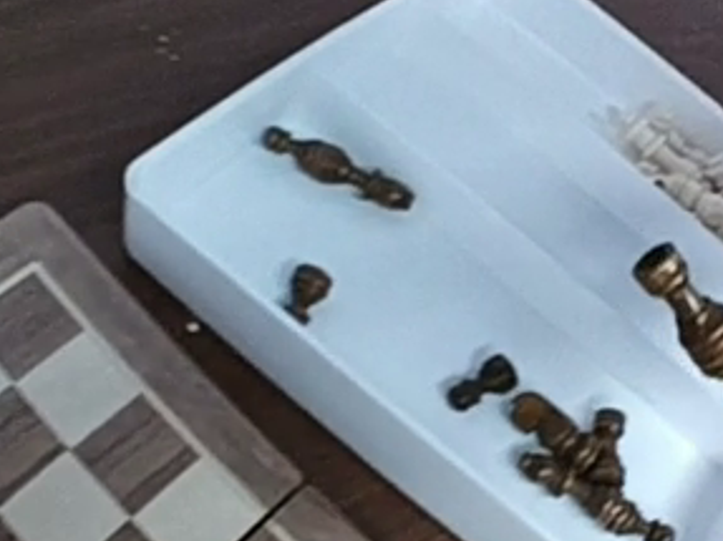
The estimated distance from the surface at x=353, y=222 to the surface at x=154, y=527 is 15.9 centimeters.
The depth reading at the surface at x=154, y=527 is 25.0 centimeters.
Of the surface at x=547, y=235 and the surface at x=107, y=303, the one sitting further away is the surface at x=547, y=235.
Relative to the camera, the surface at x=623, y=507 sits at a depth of 30.6 centimeters.
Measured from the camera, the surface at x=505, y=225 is 34.8 centimeters away.
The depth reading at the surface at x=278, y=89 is 35.4 centimeters.
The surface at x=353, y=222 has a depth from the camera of 35.9 centimeters.
